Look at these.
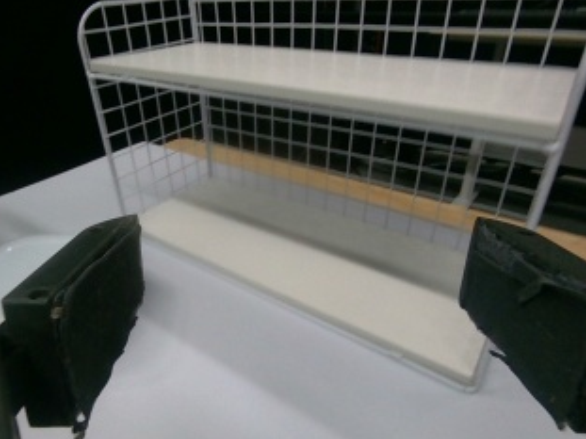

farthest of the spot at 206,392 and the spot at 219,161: the spot at 219,161
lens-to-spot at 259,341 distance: 34.6 centimeters
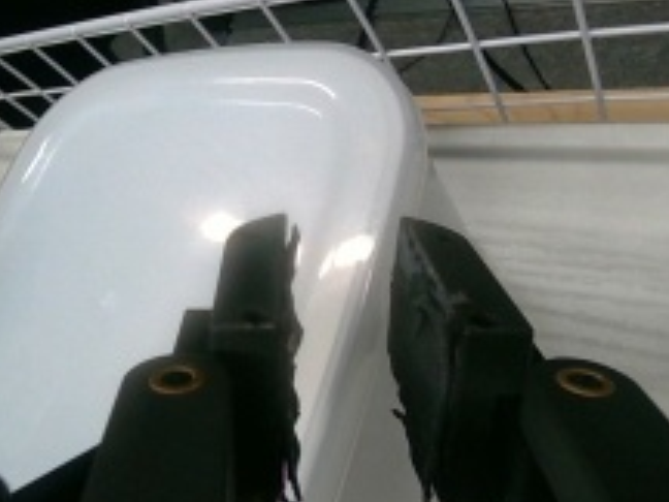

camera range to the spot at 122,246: 16.1 centimeters
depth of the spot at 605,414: 6.6 centimeters
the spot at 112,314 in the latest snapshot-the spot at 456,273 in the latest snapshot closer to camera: the spot at 456,273 in the latest snapshot
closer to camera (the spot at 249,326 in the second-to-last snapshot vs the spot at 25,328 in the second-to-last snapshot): the spot at 25,328 in the second-to-last snapshot
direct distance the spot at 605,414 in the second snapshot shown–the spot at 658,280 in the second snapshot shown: 10.1 centimeters
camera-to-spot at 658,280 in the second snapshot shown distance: 15.5 centimeters
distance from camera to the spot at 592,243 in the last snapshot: 16.5 centimeters
